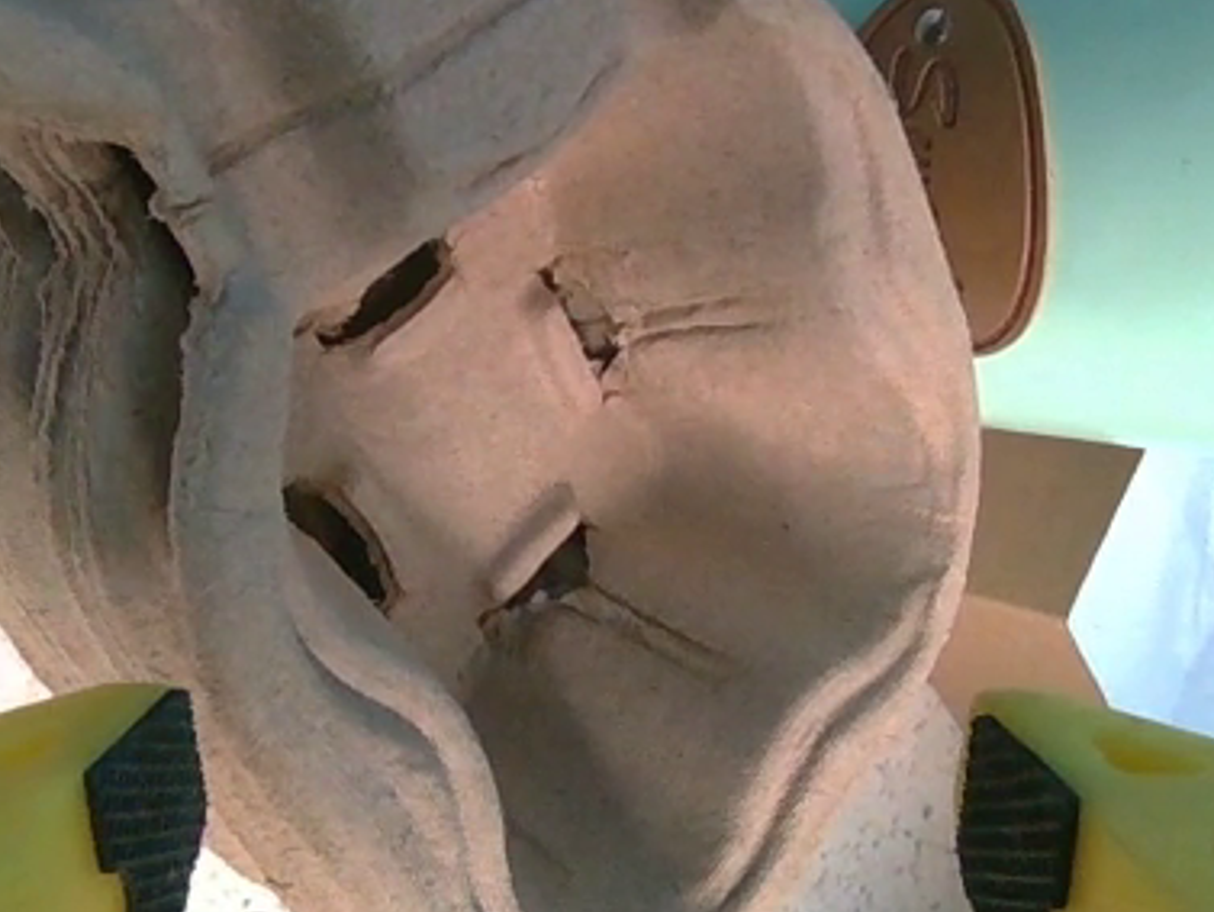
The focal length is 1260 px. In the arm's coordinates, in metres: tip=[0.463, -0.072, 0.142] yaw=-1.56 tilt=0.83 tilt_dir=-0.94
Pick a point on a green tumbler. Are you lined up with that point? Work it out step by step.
Green tumbler: at (1135, 165)
Going straight down, the gripper lands at: (400, 674)
Error right in the picture ≈ 0.106 m
Error up in the picture ≈ 0.049 m
Picture right, in the arm's axes = (cos(yaw), sin(yaw)) = (cos(-1.56), sin(-1.56)) = (0.011, -1.000)
Picture up, in the arm's axes = (-sin(yaw), cos(yaw)) = (1.000, 0.011)
Move = error right · picture right + error up · picture up = 0.106 · (0.011, -1.000) + 0.049 · (1.000, 0.011) = (0.050, -0.105) m
Target = tip + move = (0.463, -0.072) + (0.050, -0.105) = (0.513, -0.177) m
Distance to move = √(0.050² + (-0.105)²) = 0.116 m
Lined up (within 0.02 m)? 0.116 ≥ 0.02, so no
